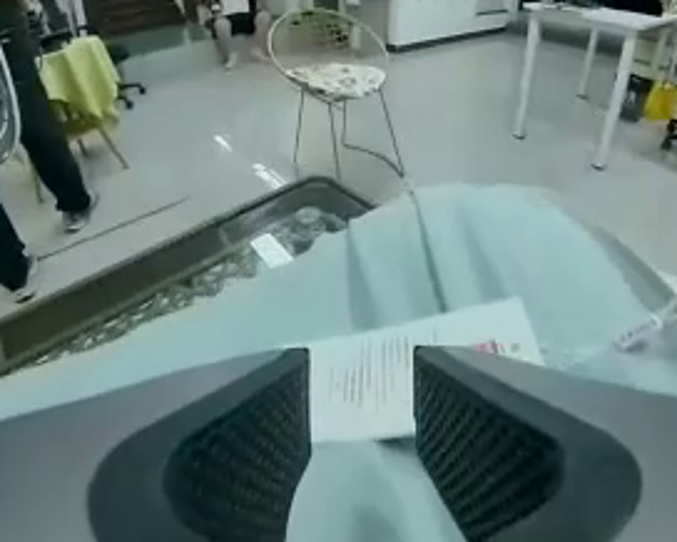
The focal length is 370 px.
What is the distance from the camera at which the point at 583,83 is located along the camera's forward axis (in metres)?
2.288

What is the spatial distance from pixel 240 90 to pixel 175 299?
2.794 meters

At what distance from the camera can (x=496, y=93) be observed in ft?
8.126

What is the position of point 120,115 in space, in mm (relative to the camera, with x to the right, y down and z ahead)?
(-1681, -1087, 2475)

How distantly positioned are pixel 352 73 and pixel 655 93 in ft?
7.460

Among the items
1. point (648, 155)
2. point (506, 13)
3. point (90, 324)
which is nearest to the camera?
point (90, 324)

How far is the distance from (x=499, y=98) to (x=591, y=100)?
783mm

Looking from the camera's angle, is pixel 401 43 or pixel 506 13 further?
pixel 506 13

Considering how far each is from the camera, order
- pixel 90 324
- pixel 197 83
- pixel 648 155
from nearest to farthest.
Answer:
1. pixel 90 324
2. pixel 648 155
3. pixel 197 83

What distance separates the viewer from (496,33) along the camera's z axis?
4.045 metres

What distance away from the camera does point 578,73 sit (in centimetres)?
279.8

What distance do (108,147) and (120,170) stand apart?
38.8cm

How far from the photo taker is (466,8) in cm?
358.2

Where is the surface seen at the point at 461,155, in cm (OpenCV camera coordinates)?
(64.9, -58.9, 183.4)

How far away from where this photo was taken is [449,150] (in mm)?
1876

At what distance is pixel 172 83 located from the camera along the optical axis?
2.972 meters

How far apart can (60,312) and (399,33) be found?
3.923m

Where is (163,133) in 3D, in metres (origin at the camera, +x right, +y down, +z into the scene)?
(-1.152, -0.839, 2.203)

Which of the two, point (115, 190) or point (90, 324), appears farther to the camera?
point (115, 190)

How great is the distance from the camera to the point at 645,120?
2052 mm

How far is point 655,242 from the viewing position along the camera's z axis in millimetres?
1265

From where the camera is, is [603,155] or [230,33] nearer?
[603,155]

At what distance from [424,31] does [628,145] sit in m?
2.632
